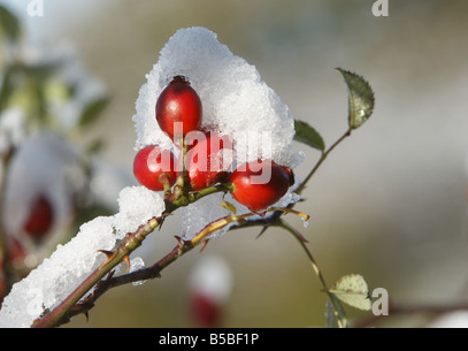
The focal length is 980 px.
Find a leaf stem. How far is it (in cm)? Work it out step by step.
Pixel: (317, 273)
Edges: (279, 219), (345, 326)
Size in pixels = sqrt((345 - 279)^2 + (326 - 219)^2) = 126 px
Actual size ≈ 3.7 cm
Distance from the camera = focal length * actual size / size in pixels = 980 * 3.7 / 126 = 28.8 cm
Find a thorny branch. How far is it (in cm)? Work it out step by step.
Pixel: (175, 253)
Edges: (35, 322), (350, 131)
Size in pixels = sqrt((350 - 35)^2 + (322 - 131)^2) = 368 px
Actual size ≈ 9.7 cm
Distance from the camera = focal length * actual size / size in pixels = 980 * 9.7 / 368 = 25.8 cm
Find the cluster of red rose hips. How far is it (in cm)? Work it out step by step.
Pixel: (204, 154)
Edges: (155, 116), (278, 199)
Size in pixels = sqrt((278 - 155)^2 + (199 - 116)^2) = 148 px
Actual size ≈ 3.9 cm
Distance from the camera = focal length * actual size / size in pixels = 980 * 3.9 / 148 = 25.8 cm
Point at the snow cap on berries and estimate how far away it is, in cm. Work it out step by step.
Pixel: (219, 99)
Edges: (155, 63), (300, 155)
Size in pixels = sqrt((300 - 155)^2 + (155 - 63)^2) = 172 px
Actual size ≈ 4.8 cm
Distance from the camera = focal length * actual size / size in pixels = 980 * 4.8 / 172 = 27.3 cm
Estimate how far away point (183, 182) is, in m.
0.257
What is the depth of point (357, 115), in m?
0.299
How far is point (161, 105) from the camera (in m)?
0.262
